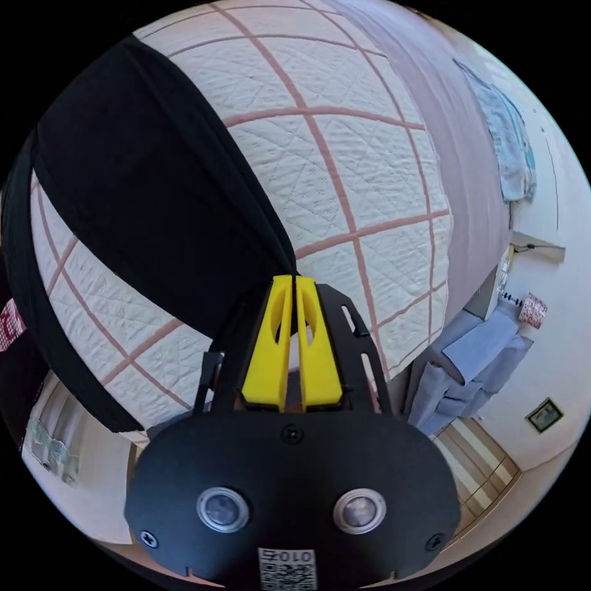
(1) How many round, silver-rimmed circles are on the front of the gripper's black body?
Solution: There are two round, silver-rimmed circles on it.
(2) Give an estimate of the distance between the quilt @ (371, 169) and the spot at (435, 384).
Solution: 143.7 centimetres
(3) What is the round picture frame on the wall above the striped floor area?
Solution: The frame on the wall is rectangular rather than round, and what it shows is too small to make out.
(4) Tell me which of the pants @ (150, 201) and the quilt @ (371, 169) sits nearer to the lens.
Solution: the pants
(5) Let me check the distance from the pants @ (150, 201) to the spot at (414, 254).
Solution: 37.4 centimetres
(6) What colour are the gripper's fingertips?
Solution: The gripper's fingertips are yellow.
